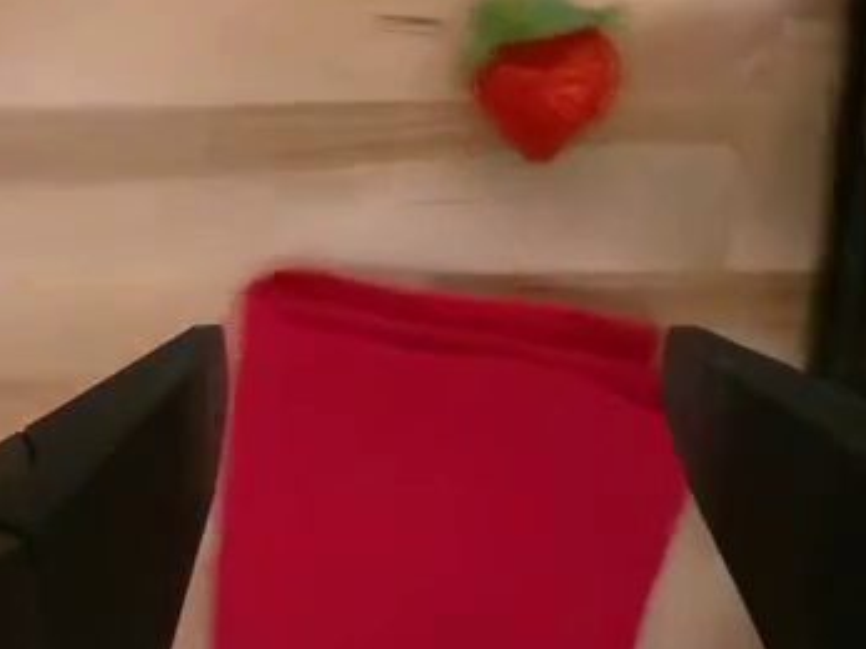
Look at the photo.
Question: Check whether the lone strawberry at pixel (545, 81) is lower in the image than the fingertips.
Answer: no

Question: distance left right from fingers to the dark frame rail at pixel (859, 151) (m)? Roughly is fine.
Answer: right: 0.09 m

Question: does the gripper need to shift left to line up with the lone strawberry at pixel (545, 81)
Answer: no

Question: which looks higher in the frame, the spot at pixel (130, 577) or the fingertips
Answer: the fingertips

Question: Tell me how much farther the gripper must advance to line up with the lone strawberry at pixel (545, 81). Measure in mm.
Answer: 69 mm

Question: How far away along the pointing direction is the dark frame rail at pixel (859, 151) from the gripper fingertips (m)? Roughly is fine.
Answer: 0.08 m

